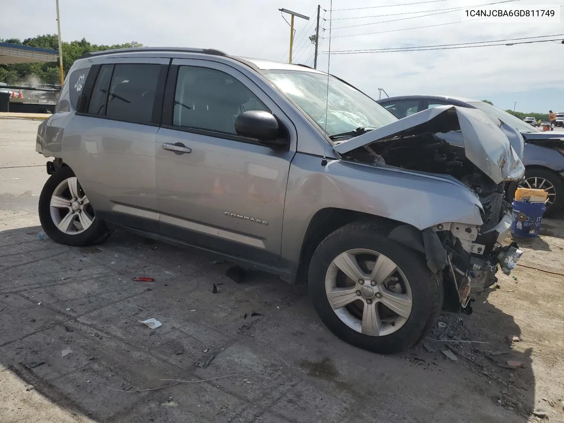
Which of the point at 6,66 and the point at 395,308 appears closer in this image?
the point at 395,308

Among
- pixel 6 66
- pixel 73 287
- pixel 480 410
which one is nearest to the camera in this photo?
pixel 480 410

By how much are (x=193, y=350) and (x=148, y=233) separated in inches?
60.4

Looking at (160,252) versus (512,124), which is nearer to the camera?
(160,252)

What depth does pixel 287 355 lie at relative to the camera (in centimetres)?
298

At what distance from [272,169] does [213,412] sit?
1.63 meters

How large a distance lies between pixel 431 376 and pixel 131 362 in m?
1.84

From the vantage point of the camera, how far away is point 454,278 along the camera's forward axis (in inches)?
114

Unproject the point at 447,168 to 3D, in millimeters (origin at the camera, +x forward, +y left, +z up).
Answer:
(3535, -1265, 333)

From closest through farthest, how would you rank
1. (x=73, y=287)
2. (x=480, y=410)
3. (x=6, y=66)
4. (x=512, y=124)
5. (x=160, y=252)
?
(x=480, y=410)
(x=73, y=287)
(x=160, y=252)
(x=512, y=124)
(x=6, y=66)

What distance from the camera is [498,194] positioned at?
344 centimetres

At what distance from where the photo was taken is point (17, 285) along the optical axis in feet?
12.2

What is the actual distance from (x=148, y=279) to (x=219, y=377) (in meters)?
1.58

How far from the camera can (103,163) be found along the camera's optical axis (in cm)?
421

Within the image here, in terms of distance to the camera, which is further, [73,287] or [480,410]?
[73,287]

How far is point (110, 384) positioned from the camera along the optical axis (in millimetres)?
2570

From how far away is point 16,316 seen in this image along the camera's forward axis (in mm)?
3232

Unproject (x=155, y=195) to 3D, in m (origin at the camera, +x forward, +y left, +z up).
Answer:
(3.93, 1.08, 0.13)

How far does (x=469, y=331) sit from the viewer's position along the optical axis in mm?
3436

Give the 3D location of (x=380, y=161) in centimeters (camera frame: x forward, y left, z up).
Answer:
(316, -67, 35)

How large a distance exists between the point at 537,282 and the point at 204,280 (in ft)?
10.5

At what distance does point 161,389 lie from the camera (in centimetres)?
255

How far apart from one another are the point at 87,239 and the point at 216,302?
1.78 meters
